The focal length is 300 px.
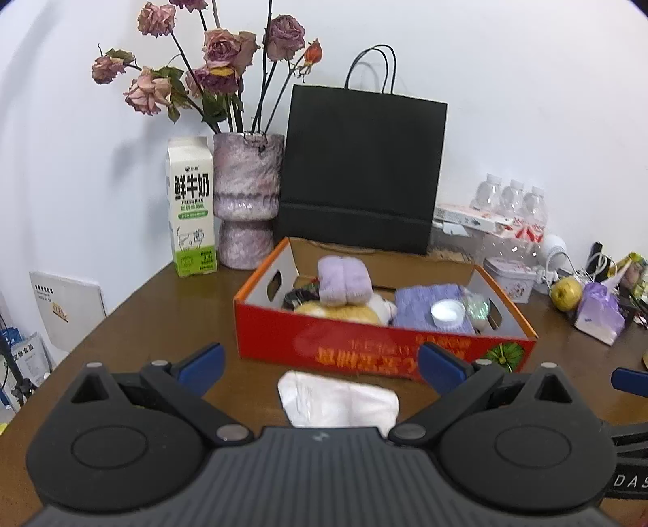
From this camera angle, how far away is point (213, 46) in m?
0.296

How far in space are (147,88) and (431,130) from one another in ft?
1.388

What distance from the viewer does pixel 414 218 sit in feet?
1.557

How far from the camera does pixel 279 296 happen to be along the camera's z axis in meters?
0.412

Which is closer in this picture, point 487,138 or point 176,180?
point 176,180

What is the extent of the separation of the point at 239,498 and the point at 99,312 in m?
0.970

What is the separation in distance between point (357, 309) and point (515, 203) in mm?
458

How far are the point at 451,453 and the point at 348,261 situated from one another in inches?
10.58

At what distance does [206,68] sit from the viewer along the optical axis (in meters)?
0.319

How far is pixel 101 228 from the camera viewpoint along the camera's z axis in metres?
0.638

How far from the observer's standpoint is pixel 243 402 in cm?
25.7

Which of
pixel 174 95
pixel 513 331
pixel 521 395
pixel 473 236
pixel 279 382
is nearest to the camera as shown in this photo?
pixel 521 395

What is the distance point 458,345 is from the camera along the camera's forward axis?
270mm

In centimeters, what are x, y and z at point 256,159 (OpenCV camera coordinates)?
(-10.5, -17.5, 45.0)

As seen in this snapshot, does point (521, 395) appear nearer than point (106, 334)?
Yes

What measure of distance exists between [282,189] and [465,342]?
0.354m

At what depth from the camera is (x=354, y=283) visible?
299 mm

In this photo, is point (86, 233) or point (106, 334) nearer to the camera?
point (106, 334)

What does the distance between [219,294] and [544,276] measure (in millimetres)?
680

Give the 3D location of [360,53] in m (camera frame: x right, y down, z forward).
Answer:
(0.073, -0.411, 0.463)

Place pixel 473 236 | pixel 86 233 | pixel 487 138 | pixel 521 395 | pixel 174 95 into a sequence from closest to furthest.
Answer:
pixel 521 395 → pixel 174 95 → pixel 473 236 → pixel 487 138 → pixel 86 233

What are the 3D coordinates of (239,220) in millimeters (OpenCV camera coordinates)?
(-135, -82, 481)

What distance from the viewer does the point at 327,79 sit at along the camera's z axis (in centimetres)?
49.7
